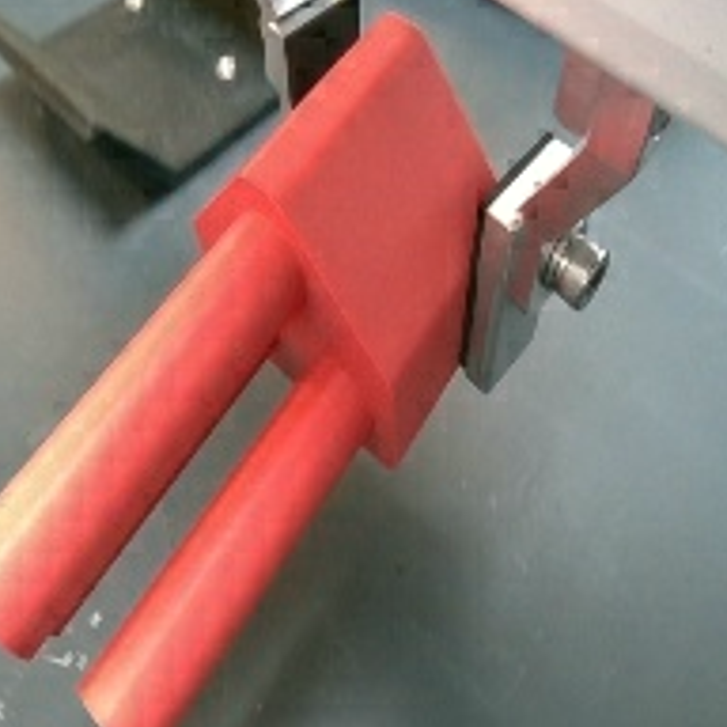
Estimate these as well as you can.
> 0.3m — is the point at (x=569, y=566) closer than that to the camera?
Yes
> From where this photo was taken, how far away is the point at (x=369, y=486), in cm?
17.8cm
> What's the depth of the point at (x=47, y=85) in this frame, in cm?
22.2cm
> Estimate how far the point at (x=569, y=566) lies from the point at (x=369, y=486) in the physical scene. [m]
0.060m
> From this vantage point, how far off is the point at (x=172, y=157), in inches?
9.8in
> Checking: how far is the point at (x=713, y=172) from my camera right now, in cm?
24.2cm
